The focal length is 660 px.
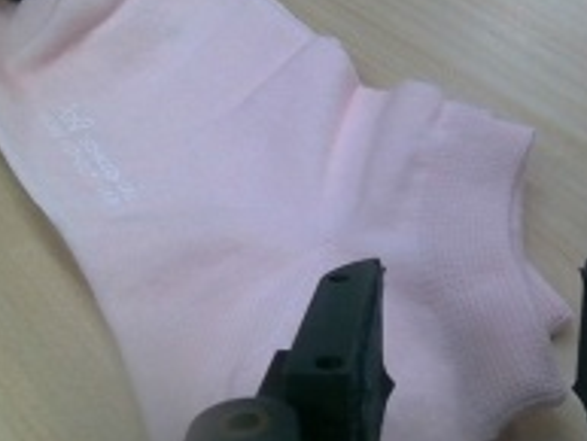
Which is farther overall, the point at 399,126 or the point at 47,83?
the point at 47,83

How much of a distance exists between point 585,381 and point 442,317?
0.087 feet

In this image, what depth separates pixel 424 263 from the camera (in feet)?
0.368

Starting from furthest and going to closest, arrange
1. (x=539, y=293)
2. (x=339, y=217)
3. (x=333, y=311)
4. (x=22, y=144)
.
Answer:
(x=22, y=144) > (x=339, y=217) > (x=539, y=293) > (x=333, y=311)

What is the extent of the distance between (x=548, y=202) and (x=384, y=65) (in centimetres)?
6.4

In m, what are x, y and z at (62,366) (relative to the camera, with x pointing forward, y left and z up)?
(0.139, 0.044, -0.029)

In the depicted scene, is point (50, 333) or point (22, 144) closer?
point (50, 333)

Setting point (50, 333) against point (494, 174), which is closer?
point (494, 174)

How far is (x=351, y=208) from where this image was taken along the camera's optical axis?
0.423 feet

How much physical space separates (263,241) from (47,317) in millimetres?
52

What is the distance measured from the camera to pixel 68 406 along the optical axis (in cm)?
13.3

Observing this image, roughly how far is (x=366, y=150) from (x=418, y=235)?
32mm

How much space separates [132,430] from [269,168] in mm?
57

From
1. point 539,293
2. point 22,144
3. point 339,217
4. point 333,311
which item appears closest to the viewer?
point 333,311

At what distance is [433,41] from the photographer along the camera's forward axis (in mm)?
189

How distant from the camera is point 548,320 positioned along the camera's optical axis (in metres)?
0.103

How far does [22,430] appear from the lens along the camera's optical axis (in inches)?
5.17

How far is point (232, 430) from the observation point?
0.215ft

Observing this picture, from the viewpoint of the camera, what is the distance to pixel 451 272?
10.8 cm

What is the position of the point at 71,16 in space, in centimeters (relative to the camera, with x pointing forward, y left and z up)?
(19.7, 5.8, 5.4)

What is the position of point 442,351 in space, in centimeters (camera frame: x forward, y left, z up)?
(10.4, -2.4, -2.1)

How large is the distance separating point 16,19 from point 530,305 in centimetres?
16.8

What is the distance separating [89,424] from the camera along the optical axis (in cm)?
13.0
